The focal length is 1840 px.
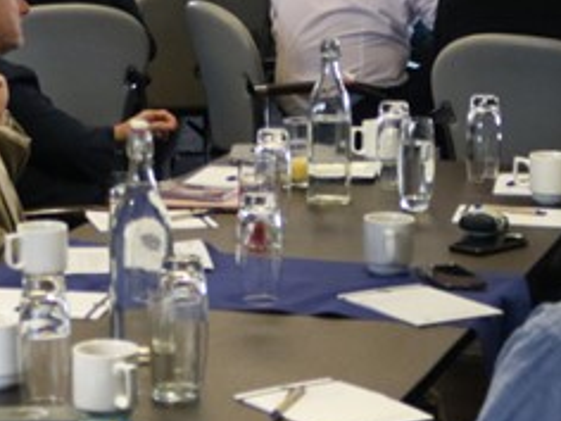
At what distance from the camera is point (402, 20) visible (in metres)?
6.51

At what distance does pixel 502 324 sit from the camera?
310cm

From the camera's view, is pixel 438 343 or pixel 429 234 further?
pixel 429 234

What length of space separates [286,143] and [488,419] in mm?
2338

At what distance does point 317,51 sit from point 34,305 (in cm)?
409

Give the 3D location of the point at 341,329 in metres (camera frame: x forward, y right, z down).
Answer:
(2.91, 0.10, 0.19)

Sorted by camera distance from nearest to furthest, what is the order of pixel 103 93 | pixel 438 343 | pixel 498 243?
pixel 438 343 < pixel 498 243 < pixel 103 93

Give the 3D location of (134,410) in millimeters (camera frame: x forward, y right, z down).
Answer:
(2492, -195, 267)

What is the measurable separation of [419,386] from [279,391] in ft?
0.72

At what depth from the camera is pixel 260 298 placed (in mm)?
3112

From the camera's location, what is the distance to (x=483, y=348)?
10.1 ft

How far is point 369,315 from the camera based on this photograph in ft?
9.95

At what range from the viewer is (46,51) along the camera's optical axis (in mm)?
6236

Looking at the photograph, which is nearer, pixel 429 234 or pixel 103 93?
pixel 429 234

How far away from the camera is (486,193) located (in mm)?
4119

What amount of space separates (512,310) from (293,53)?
351 cm

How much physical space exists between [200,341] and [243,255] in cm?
70

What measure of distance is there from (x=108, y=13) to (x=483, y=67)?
168 cm

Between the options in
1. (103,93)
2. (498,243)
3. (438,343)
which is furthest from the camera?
(103,93)

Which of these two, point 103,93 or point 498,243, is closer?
point 498,243

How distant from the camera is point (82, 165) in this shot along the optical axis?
452cm

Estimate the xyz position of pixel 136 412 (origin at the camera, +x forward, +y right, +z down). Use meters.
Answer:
(2.49, -0.19, 0.27)

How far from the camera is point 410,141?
388 cm
